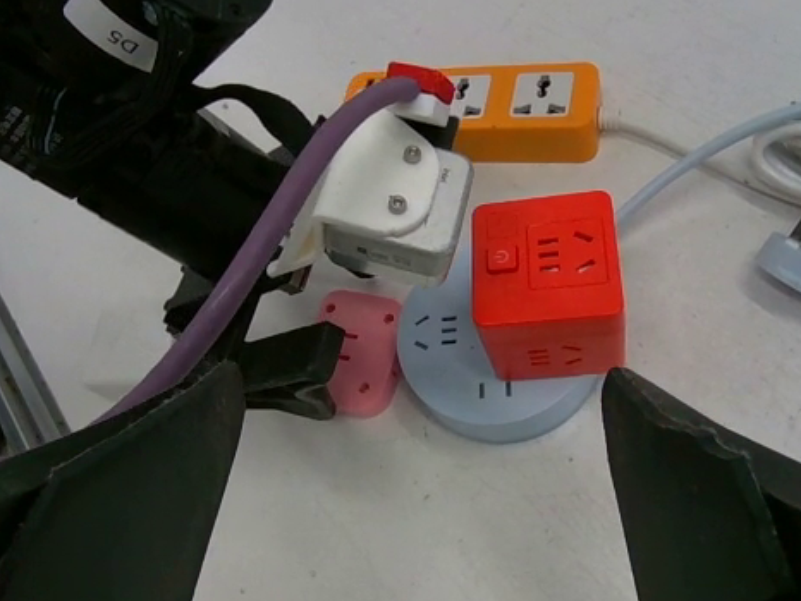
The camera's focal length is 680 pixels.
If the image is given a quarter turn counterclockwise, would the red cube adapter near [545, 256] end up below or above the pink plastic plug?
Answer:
above
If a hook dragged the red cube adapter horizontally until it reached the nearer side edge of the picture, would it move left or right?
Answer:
right
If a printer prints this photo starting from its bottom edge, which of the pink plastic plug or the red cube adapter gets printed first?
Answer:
the pink plastic plug
